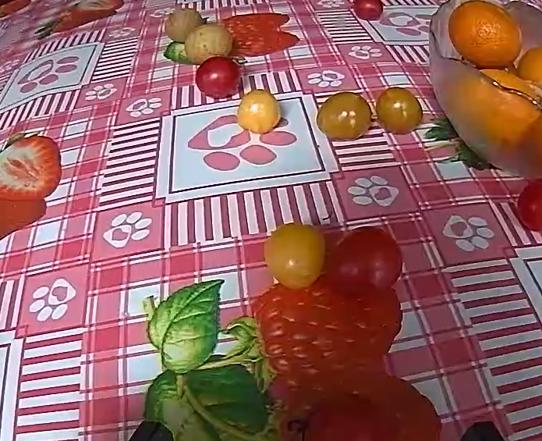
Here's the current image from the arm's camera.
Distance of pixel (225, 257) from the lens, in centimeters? Roughly 17.1 centimeters.
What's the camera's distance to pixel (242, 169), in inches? It's about 8.0 inches away.
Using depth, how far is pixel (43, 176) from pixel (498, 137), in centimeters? Roughly 20.4 centimeters.
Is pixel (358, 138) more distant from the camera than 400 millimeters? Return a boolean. False
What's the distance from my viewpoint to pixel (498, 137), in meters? It's 0.169 meters away.
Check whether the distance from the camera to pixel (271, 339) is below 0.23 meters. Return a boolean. True
